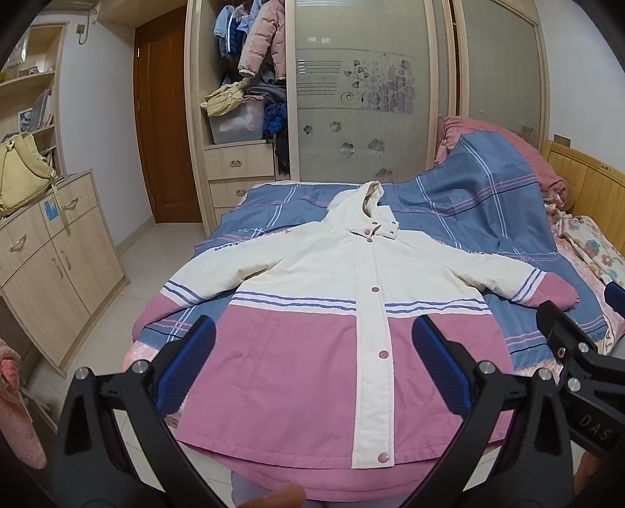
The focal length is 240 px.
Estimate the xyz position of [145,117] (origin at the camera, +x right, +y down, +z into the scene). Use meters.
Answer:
(-1.485, -1.170, 1.495)

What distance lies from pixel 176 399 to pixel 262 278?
43.8cm

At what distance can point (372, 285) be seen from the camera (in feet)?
1.606

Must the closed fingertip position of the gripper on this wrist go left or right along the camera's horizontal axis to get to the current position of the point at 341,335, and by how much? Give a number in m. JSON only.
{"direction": "right", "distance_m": 0.046}

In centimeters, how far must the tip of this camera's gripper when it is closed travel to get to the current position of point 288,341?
25.8

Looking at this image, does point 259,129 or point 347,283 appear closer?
point 347,283

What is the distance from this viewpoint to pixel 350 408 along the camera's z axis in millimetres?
271

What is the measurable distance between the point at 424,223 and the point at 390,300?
45.9 cm

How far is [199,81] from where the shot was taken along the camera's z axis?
1.042 m

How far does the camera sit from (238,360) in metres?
0.327

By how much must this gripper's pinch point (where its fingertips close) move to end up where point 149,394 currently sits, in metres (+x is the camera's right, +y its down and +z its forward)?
(-0.052, 0.012, -0.077)

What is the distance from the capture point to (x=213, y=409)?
0.254 meters

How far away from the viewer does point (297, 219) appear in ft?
2.587

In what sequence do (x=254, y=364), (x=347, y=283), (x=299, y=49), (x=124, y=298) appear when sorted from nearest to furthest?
(x=254, y=364) → (x=347, y=283) → (x=299, y=49) → (x=124, y=298)

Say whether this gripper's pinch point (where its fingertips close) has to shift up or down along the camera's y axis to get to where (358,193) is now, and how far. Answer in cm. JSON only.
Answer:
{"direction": "up", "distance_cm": 22.0}

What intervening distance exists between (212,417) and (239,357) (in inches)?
4.21

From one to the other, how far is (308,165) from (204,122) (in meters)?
0.702

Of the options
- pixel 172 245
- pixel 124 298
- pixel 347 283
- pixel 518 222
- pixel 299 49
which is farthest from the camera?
pixel 172 245

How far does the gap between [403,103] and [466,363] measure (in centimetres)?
134.8

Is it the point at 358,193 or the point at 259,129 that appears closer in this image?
the point at 358,193

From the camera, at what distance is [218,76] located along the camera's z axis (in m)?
1.242

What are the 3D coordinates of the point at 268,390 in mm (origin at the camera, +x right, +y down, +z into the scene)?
(-62, 195, 288)

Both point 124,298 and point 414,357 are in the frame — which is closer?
point 414,357

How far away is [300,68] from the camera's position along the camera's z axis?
38.46 inches

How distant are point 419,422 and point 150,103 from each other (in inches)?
96.86

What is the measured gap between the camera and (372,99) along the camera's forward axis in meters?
1.054

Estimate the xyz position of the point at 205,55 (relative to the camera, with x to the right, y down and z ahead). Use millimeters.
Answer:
(-667, -1203, 1011)
